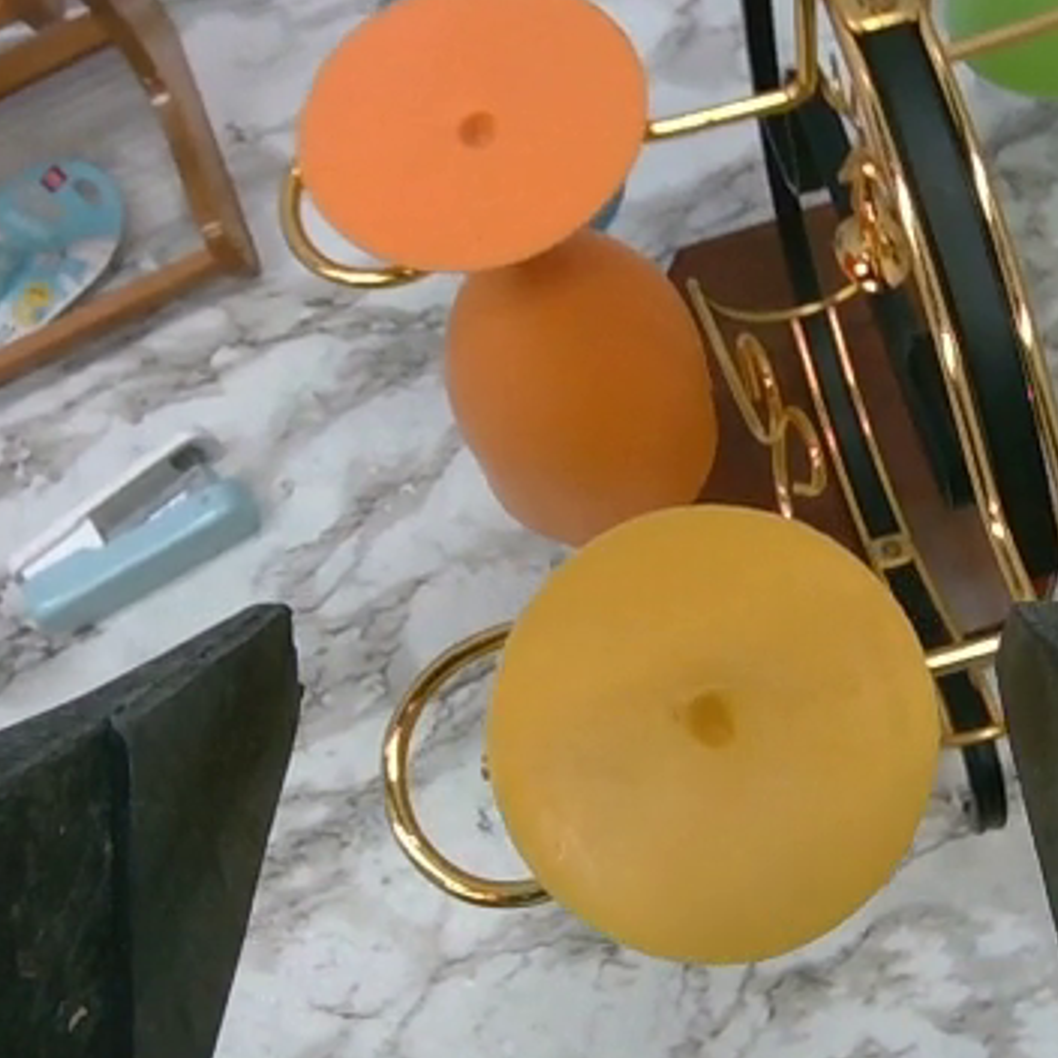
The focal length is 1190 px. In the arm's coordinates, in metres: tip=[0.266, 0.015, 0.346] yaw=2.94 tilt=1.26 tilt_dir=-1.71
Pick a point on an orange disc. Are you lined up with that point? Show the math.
Orange disc: at (473, 121)
Where the gripper would land if lowered vertically: (711, 700)
Gap right in the picture ≈ -0.050 m
Gap up in the picture ≈ 0.126 m
Picture right, in the arm's axes = (cos(yaw), sin(yaw)) = (cos(2.94), sin(2.94)) = (-0.980, 0.200)
Picture up, in the arm's axes = (-sin(yaw), cos(yaw)) = (-0.200, -0.980)
Move = gap right × picture right + gap up × picture up = -0.050 × (-0.980, 0.200) + 0.126 × (-0.200, -0.980) = (0.024, -0.133) m
Goal = tip + move = (0.266, 0.015) + (0.024, -0.133) = (0.290, -0.118) m
Length of the move = √(0.024² + (-0.133)²) = 0.135 m
Lined up (within 0.02 m)? 0.135 ≥ 0.02, so no
